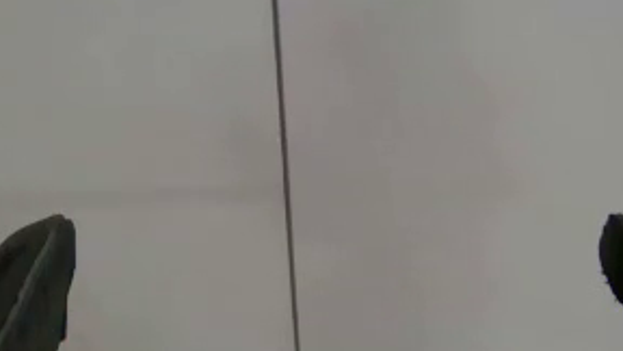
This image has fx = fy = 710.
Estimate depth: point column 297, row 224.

37.5 cm.

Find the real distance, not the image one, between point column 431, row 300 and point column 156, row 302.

16.3 cm.

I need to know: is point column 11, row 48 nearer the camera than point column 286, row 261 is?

Yes.

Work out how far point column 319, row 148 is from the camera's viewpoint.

34.1 cm.

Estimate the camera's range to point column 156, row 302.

41.5 cm.

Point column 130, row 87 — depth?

31.6 cm.

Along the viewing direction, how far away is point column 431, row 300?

41.7 cm.

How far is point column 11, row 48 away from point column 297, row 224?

16.0 cm.

